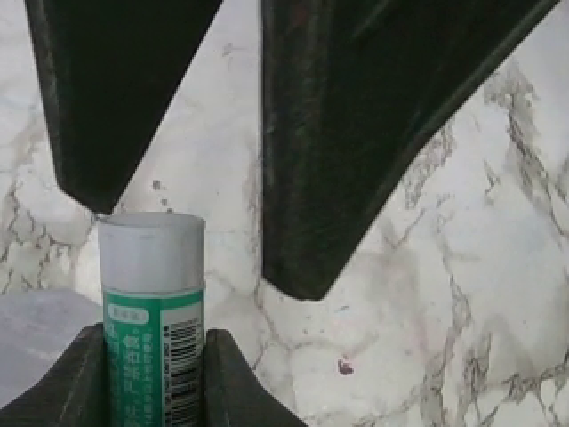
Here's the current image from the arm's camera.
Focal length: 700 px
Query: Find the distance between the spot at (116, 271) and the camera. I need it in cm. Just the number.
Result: 12.0
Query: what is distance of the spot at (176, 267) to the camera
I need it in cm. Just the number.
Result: 12.0
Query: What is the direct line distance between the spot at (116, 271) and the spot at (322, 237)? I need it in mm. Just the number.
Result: 42
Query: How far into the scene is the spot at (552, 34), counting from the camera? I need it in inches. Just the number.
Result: 23.1
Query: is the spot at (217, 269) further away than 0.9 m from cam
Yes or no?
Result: no
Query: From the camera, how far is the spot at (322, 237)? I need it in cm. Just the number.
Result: 9.9
